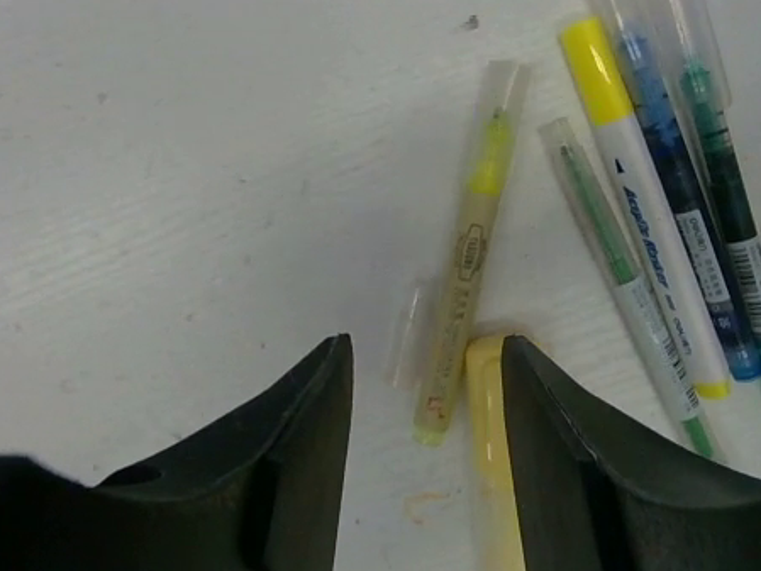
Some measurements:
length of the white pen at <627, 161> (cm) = 12.1
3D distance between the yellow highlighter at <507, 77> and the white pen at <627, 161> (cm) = 4.4
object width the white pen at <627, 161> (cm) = 1.2
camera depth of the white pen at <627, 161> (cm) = 19.6
